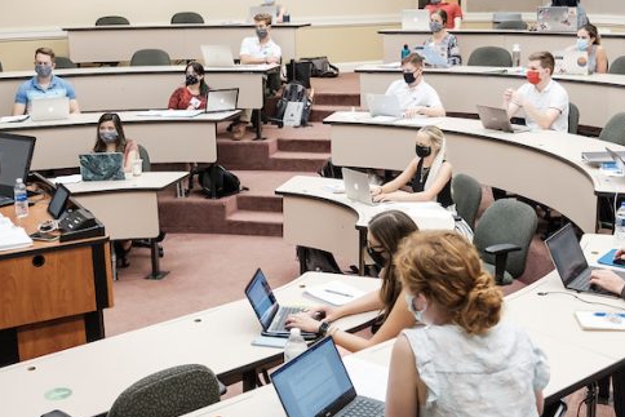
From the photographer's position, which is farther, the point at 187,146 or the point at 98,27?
the point at 98,27

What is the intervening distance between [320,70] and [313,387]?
1004 centimetres

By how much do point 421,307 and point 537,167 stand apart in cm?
432

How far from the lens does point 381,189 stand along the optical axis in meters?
5.88

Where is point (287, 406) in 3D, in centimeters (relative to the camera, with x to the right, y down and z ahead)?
(-7, 57, 255)

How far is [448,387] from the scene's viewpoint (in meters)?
2.29

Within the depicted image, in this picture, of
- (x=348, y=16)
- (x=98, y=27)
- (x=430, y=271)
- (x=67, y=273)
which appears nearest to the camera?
(x=430, y=271)

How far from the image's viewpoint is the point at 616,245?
4265 millimetres

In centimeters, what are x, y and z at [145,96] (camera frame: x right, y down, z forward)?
(-176, -119, 931)

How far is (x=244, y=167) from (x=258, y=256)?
2.06 meters

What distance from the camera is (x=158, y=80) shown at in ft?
30.4

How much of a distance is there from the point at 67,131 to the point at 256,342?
5053mm

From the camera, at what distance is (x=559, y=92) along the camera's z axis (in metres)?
7.25

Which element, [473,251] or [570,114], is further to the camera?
[570,114]

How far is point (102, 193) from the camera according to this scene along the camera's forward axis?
21.3 ft

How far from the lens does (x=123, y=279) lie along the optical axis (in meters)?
6.80

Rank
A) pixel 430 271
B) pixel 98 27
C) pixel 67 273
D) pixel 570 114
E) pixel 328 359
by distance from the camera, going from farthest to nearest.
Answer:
1. pixel 98 27
2. pixel 570 114
3. pixel 67 273
4. pixel 328 359
5. pixel 430 271

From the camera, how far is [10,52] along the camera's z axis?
37.9 ft

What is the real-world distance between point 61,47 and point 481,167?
684 centimetres

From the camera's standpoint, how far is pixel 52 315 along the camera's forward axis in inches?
180

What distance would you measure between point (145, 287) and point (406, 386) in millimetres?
4546

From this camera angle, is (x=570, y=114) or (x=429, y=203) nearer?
(x=429, y=203)

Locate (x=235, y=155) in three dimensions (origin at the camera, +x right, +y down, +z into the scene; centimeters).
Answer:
(-79, -55, 910)
